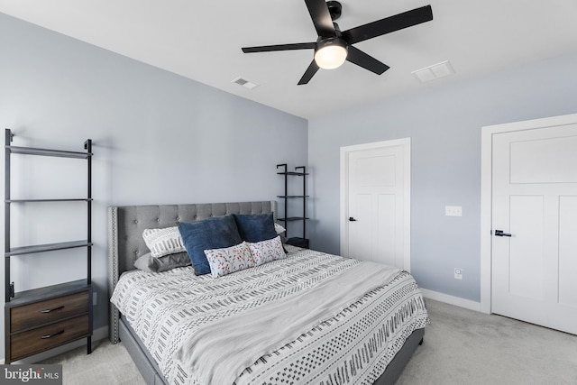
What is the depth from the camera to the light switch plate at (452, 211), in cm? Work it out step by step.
Edge pixels: (445, 211), (462, 211)
True span across the line of sight ≈ 20.9 cm
Span in pixels = 462 - 445 = 17 px
Focal length ≈ 260 px
Depth = focal length · true span / span in pixels = 260 · 20.9 / 17 = 319.6 cm
